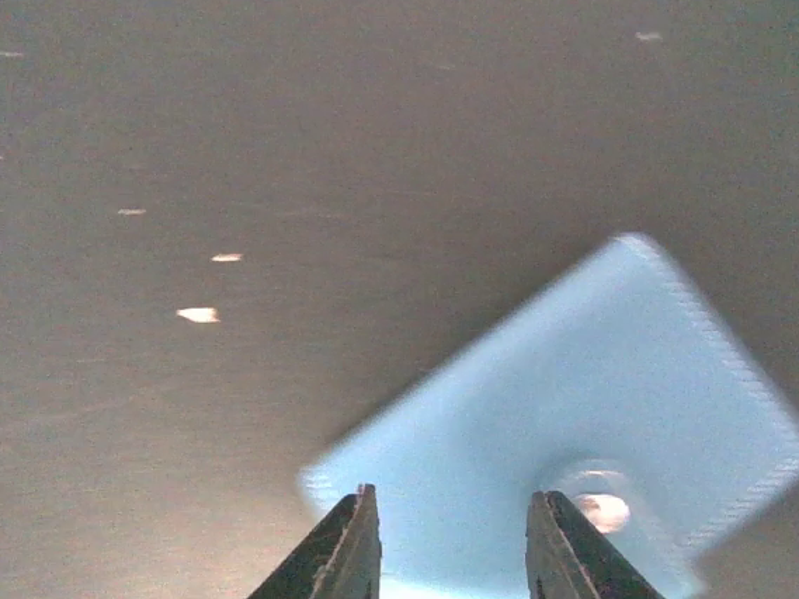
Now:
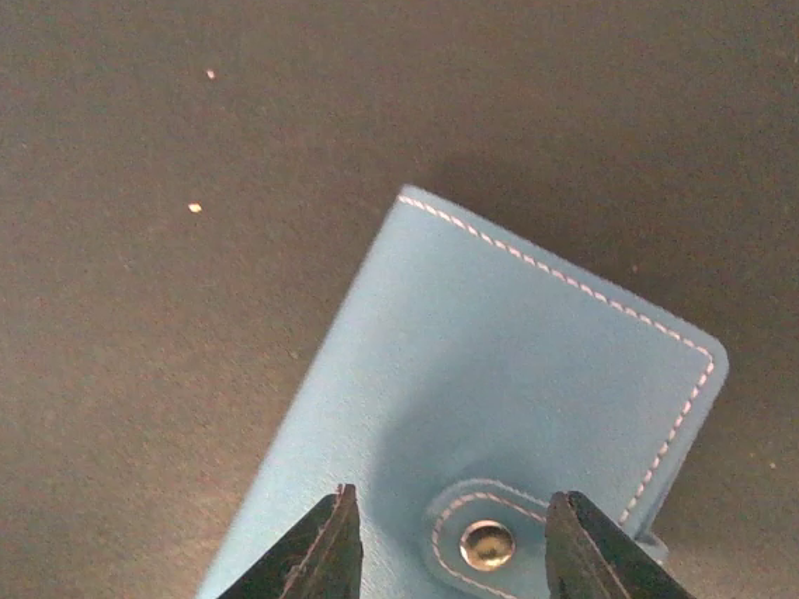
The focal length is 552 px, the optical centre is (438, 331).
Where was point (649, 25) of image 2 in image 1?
[363, 33]
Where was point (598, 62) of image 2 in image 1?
[325, 57]
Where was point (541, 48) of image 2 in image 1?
[282, 44]
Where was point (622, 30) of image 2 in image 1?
[344, 35]
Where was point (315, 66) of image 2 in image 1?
[106, 46]
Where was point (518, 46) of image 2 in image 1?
[265, 42]
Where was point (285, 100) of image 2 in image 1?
[80, 70]
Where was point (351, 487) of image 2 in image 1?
on the gripper
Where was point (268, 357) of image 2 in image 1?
[45, 272]
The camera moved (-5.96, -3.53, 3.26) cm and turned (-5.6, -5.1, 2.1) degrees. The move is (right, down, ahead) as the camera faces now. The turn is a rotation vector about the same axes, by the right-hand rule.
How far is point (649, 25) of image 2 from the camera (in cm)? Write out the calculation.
Match in image 1: (363, 33)
Lens distortion: small
Without the rotation = (363, 33) rotated by (5.6, 5.1, -2.1) degrees = (397, -35)
Parallax in x = 397 - 649 = -252 px
Pixels from centre = 397 - 438 = -41 px
Depth = (focal length × move right - pixels from centre × move ahead) / parallax = (552 × (-5.96) - (-41) × 3.26) / (-252) = (-3289.92 - (-133.66)) / (-252) = -3156.26 / (-252) = 12.5 cm
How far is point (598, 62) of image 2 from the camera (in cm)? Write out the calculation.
Match in image 1: (325, 57)
Lens distortion: small
Without the rotation = (325, 57) rotated by (5.6, 5.1, -2.1) degrees = (359, -5)
Parallax in x = 359 - 598 = -239 px
Pixels from centre = 359 - 438 = -79 px
Depth = (focal length × move right - pixels from centre × move ahead) / parallax = (552 × (-5.96) - (-79) × 3.26) / (-239) = (-3289.92 - (-257.54)) / (-239) = -3032.38 / (-239) = 12.7 cm
